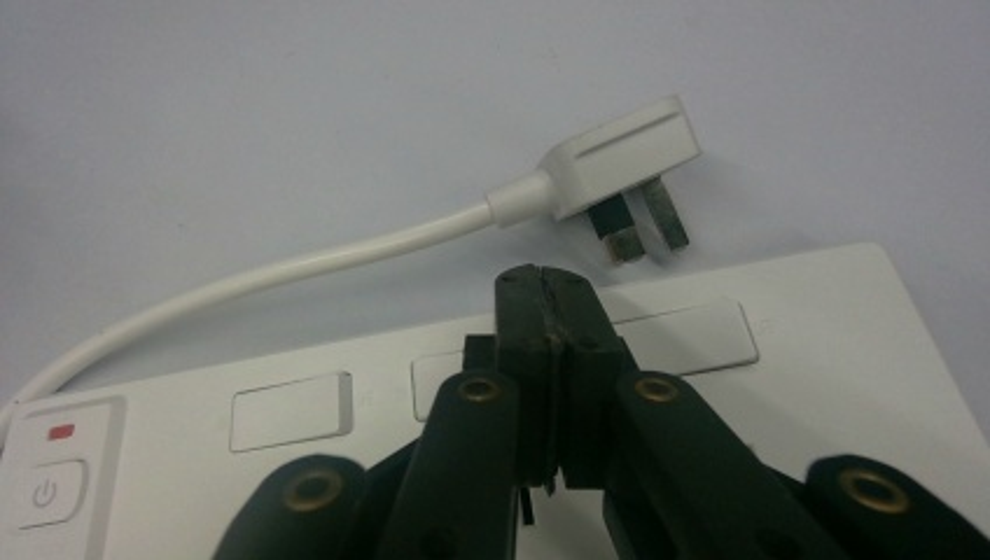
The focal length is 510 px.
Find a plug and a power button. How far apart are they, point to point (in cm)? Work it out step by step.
Plug: at (612, 159), depth: about 11.7 cm
Power button: at (52, 486), depth: about 11.6 cm
Gap in the image plane: about 14.9 cm
Depth gap = 11.7 - 11.6 = 0.1 cm
Distance = sqrt(gap in the image plane^2 + depth gap^2) = sqrt(14.9^2 + 0.1^2) = 14.9 cm
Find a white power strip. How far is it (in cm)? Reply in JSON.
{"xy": [138, 460], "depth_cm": 11.7}
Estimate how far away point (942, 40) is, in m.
0.152
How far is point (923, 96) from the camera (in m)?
0.146
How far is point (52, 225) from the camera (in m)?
0.185
